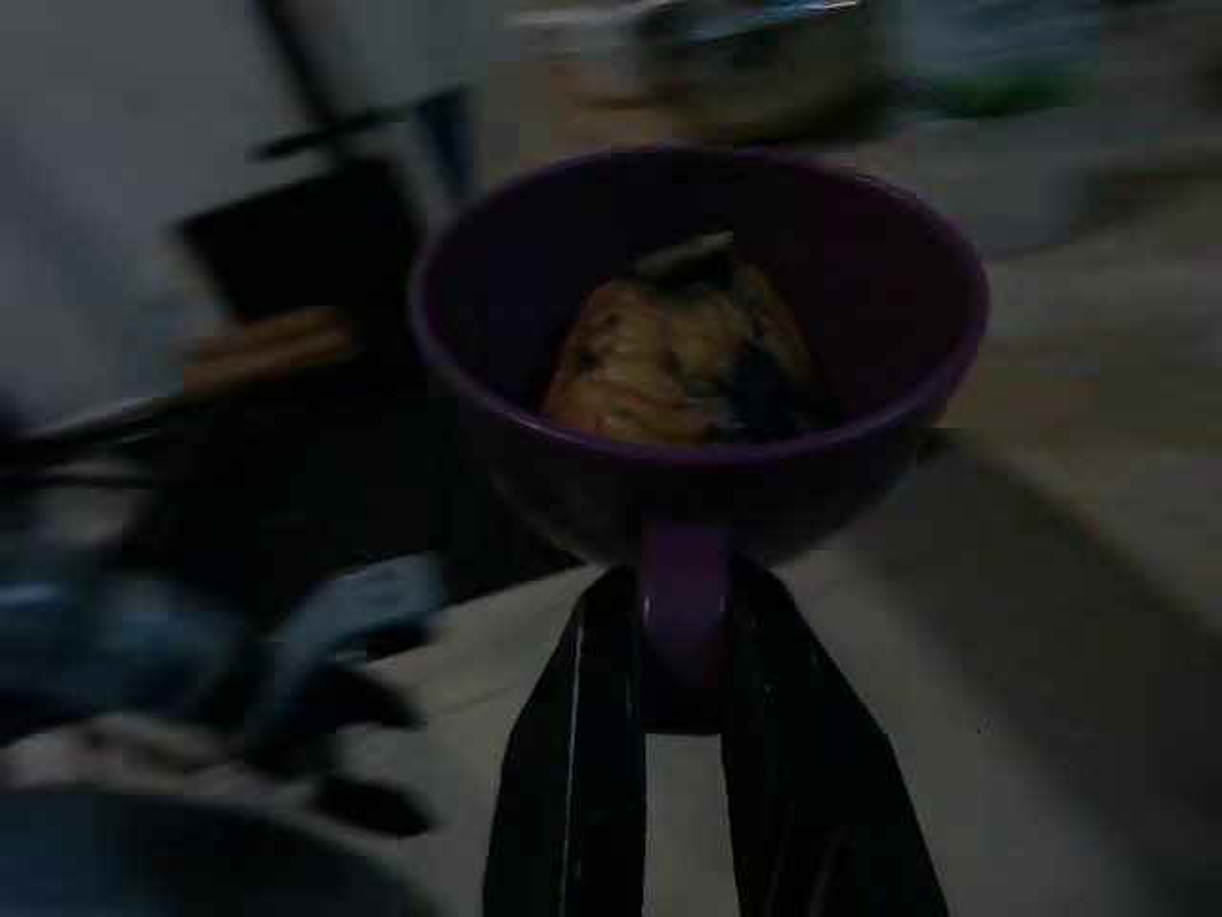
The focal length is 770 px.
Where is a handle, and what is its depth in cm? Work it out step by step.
Pixel: (684, 568)
Opposite edges: (679, 683), (687, 523)
Size in the image = sqrt((687 - 679)**2 + (683 - 523)**2) = 160 px
True size ~ 2.0 cm
Depth = focal length * true size / size in the image = 770 * 2.0 / 160 = 9.6 cm
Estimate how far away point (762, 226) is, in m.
0.161
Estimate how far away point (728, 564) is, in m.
0.094
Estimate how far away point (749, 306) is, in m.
0.147
